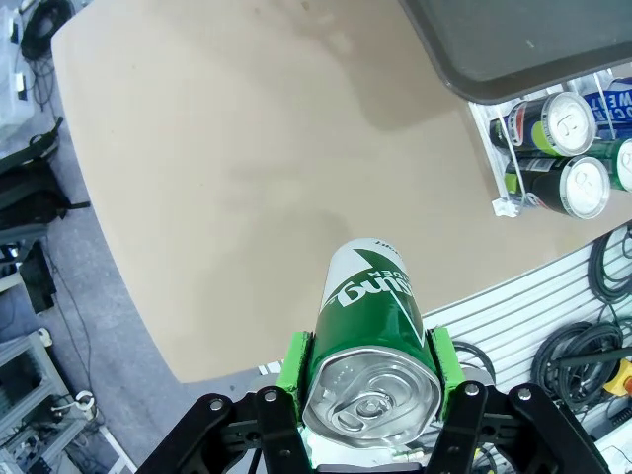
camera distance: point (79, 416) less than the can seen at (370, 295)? No
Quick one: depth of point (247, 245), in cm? 43.3 centimeters
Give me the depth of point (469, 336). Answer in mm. 587 millimeters
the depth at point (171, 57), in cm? 38.9 centimeters
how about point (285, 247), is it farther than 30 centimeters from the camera Yes
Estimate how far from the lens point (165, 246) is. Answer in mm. 444 millimeters
